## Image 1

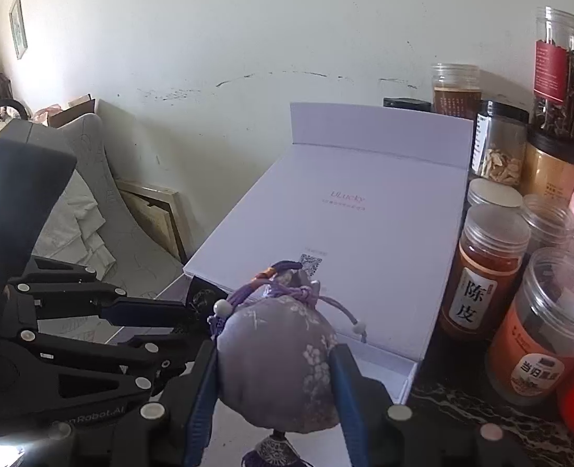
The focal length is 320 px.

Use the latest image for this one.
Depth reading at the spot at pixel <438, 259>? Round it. 9in
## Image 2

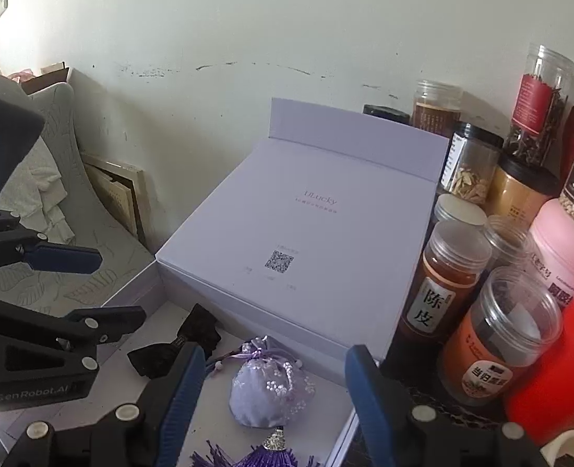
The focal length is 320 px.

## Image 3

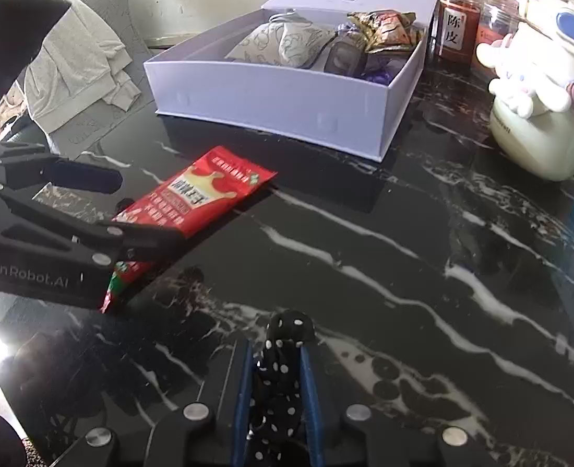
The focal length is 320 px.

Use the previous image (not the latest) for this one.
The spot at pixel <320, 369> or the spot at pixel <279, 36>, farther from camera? the spot at pixel <279, 36>
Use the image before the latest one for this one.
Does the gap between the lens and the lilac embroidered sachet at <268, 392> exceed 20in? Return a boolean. false
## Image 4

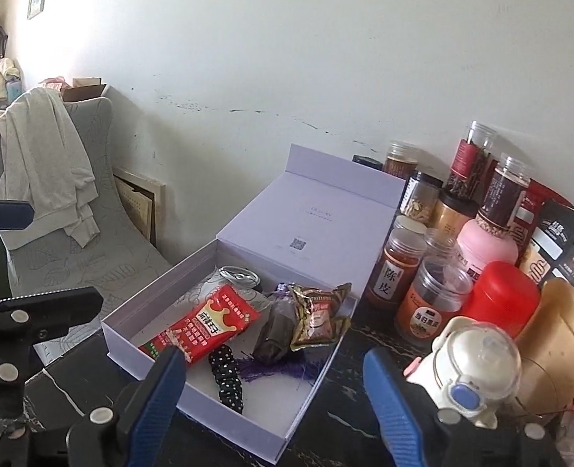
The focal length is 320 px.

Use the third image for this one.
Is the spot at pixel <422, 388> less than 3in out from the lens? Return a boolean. false
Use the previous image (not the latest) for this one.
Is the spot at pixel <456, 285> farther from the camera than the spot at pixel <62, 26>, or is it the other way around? the spot at pixel <62, 26>
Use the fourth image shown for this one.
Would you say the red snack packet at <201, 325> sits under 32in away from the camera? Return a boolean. true
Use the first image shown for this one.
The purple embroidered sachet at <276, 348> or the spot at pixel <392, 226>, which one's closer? the purple embroidered sachet at <276, 348>
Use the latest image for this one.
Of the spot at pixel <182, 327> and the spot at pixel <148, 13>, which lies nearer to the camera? the spot at pixel <182, 327>
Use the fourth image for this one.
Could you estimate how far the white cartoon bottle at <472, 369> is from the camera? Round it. 8in
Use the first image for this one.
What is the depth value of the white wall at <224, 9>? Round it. 18in
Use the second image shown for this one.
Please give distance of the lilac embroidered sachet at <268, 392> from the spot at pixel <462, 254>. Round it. 8in
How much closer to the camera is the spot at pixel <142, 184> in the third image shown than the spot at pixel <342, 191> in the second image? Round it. 4in
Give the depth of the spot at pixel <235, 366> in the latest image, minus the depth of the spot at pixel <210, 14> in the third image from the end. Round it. -6in
